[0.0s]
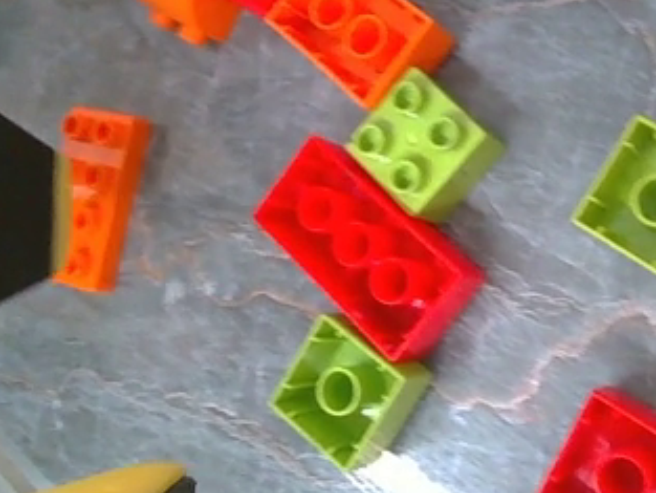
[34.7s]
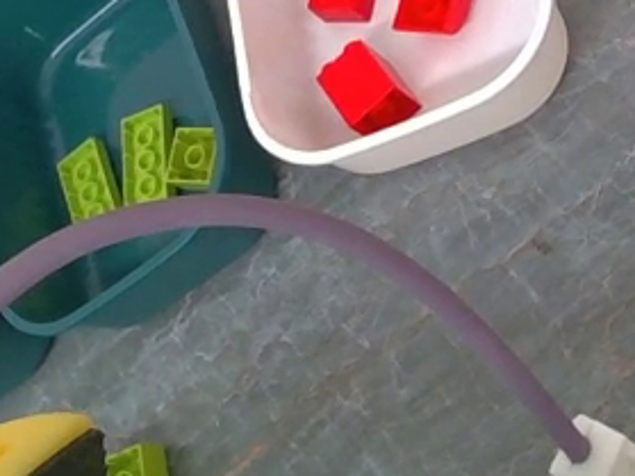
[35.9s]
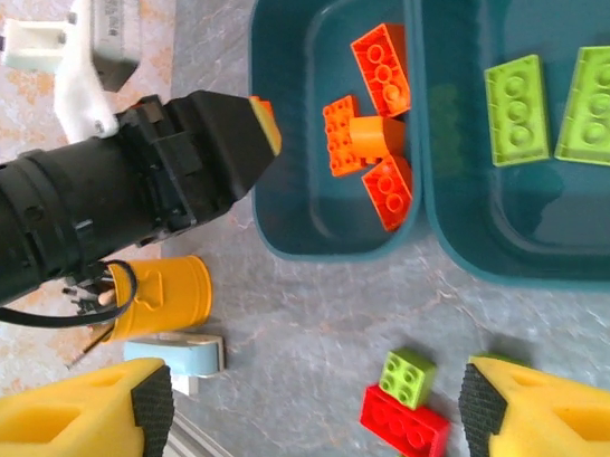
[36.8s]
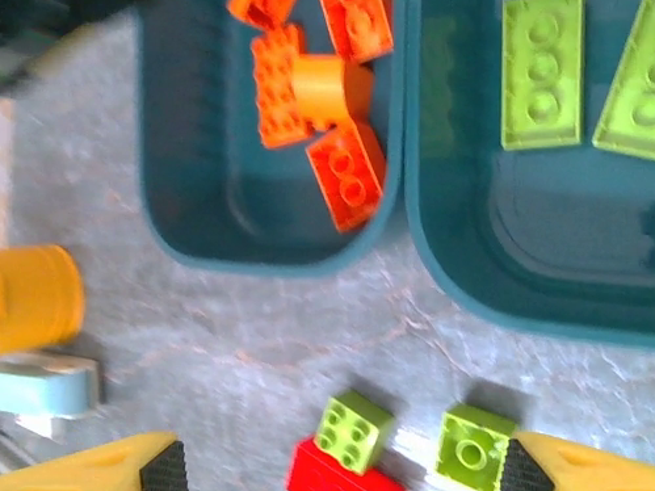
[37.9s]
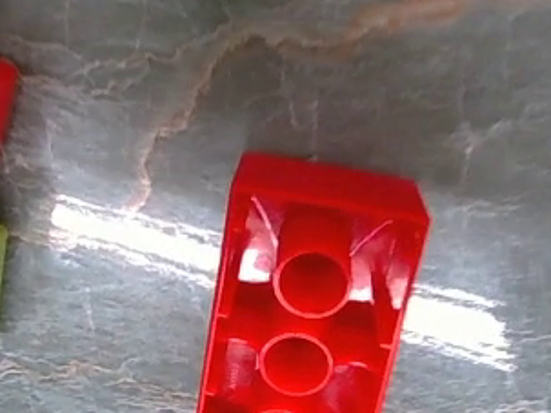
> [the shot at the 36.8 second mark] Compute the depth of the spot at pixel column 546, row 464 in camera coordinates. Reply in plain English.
The picture puts the spot at pixel column 546, row 464 at a depth of 2.9 in.
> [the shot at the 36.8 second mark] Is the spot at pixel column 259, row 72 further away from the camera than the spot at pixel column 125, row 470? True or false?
True
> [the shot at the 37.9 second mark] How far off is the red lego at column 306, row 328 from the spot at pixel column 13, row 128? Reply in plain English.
The direct distance between the spot at pixel column 13, row 128 and the red lego at column 306, row 328 works out to 2.7 in.
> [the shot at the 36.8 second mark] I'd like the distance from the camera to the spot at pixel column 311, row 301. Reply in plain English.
Relative to the camera, the spot at pixel column 311, row 301 sits at a depth of 12.1 in.
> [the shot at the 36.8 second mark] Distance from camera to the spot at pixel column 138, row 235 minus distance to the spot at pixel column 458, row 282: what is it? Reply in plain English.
Subtracting the depth of the spot at pixel column 458, row 282 from that of the spot at pixel column 138, row 235 gives 8.3 in.
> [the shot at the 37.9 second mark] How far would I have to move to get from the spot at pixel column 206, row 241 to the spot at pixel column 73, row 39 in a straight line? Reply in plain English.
The vector from the spot at pixel column 206, row 241 to the spot at pixel column 73, row 39 has a length of 1.8 in.
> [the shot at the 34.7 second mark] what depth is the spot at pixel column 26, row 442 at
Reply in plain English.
In camera coordinates, the spot at pixel column 26, row 442 has a depth of 3.4 in.
